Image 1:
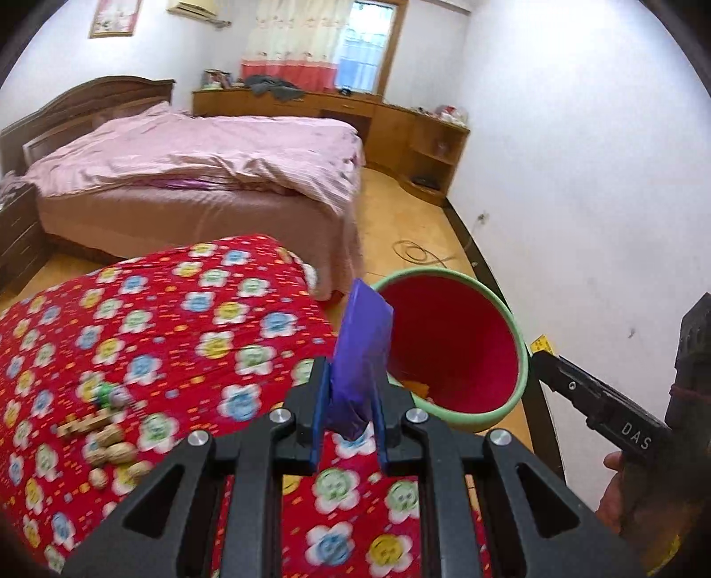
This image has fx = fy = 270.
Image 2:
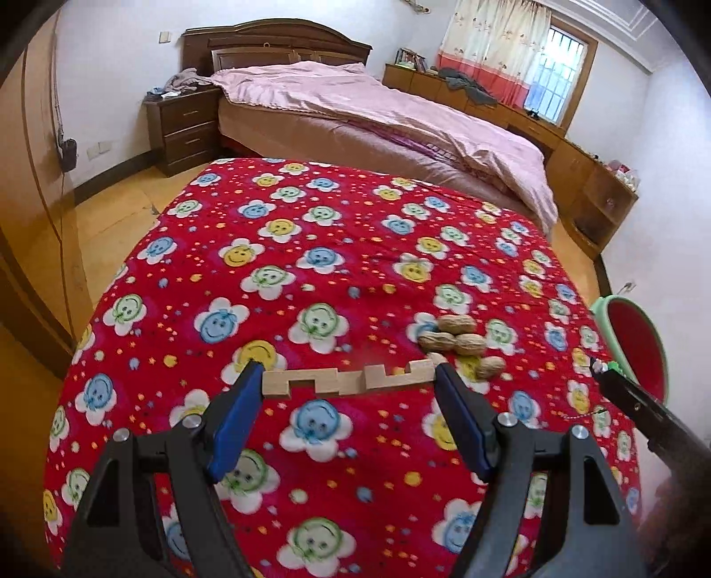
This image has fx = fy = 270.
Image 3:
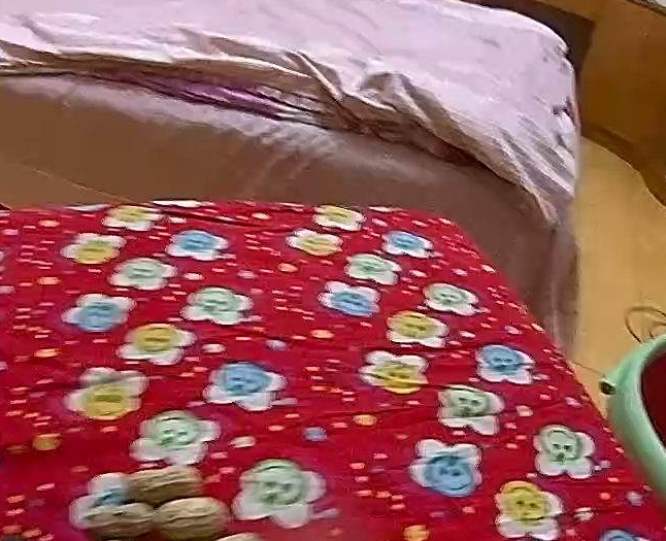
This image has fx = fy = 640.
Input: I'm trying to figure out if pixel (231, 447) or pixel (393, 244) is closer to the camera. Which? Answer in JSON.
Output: {"answer": "pixel (231, 447)"}
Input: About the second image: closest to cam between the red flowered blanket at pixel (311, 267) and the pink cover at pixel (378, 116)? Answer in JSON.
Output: {"answer": "red flowered blanket"}
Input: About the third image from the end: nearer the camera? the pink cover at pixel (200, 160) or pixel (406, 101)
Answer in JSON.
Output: {"answer": "pink cover at pixel (200, 160)"}
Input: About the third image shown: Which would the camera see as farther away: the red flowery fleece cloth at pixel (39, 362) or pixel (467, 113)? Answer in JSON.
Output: {"answer": "pixel (467, 113)"}
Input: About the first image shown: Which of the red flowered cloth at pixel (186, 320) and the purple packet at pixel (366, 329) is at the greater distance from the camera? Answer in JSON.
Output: {"answer": "red flowered cloth"}
